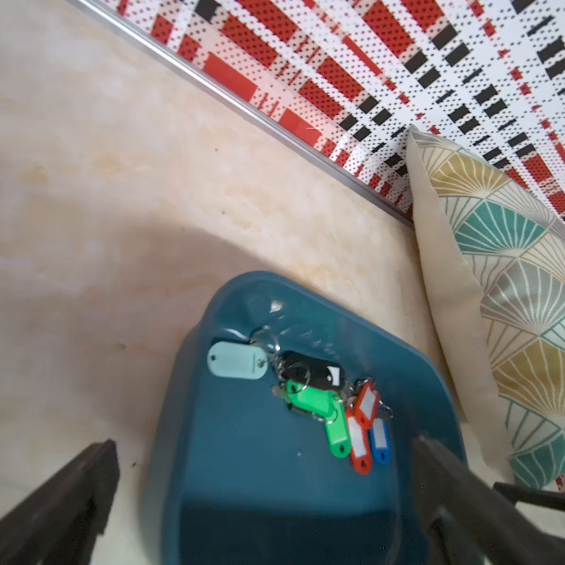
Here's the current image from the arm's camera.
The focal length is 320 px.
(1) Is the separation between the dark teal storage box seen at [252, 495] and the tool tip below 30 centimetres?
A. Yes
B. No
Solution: A.
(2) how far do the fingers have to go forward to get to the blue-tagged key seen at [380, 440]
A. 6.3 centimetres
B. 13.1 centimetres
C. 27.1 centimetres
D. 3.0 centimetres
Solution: B.
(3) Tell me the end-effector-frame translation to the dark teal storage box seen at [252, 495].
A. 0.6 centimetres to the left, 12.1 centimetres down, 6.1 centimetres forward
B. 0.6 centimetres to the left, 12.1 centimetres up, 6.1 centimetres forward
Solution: A.
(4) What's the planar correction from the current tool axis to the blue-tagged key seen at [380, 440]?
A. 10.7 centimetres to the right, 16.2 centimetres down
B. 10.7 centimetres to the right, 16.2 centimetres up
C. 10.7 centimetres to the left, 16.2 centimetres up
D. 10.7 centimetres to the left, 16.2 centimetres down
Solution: A.
